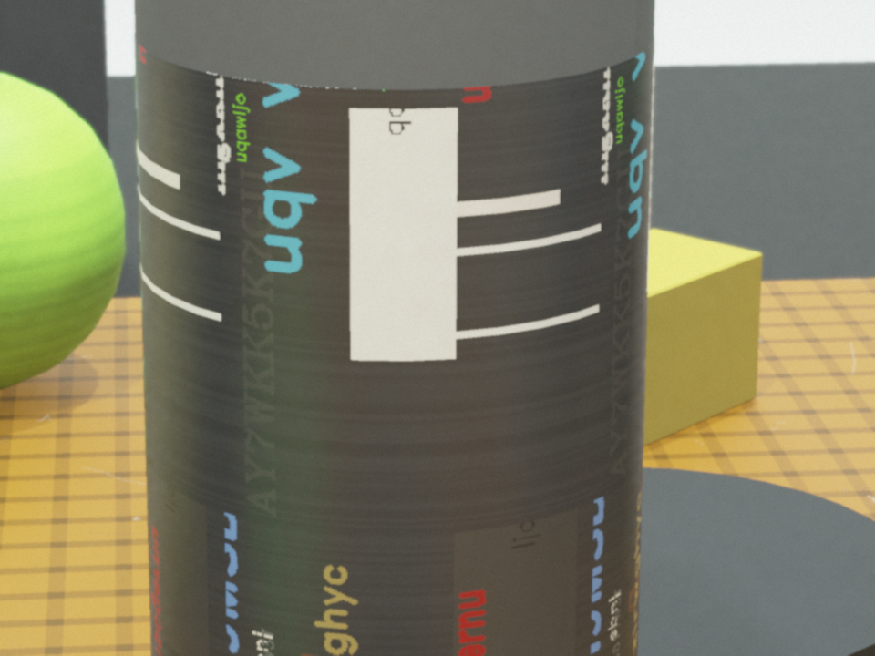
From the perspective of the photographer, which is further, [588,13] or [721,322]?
[721,322]

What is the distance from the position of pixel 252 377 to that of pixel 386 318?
2.0 centimetres

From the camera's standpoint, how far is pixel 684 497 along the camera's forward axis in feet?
1.769

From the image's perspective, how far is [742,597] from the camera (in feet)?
1.622

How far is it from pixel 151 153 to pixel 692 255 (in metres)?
0.237

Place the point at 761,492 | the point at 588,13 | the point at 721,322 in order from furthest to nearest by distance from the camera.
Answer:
the point at 721,322, the point at 761,492, the point at 588,13

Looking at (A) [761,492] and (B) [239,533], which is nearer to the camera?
(B) [239,533]

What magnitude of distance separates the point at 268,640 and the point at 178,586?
0.017 metres

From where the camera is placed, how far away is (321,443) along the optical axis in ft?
1.200

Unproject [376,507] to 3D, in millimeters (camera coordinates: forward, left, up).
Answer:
(367, 8, -23)

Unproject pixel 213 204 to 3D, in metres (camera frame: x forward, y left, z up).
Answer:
(0.364, 0.028, 0.015)

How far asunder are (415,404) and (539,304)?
0.020 meters

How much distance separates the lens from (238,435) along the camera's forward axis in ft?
1.216

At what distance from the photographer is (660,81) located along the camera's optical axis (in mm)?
4916

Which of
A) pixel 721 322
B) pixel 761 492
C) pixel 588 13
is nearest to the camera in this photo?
pixel 588 13

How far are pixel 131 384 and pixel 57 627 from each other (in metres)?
0.126

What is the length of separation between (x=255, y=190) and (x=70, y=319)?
0.234 meters

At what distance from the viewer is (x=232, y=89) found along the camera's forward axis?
0.357 meters

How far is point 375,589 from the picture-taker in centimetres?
37.1

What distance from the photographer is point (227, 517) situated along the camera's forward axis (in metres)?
0.375

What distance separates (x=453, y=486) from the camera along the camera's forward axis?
1.205 ft

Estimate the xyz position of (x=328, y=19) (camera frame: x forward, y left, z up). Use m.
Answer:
(0.349, 0.013, 0.037)

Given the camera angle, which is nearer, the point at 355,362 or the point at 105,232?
the point at 355,362
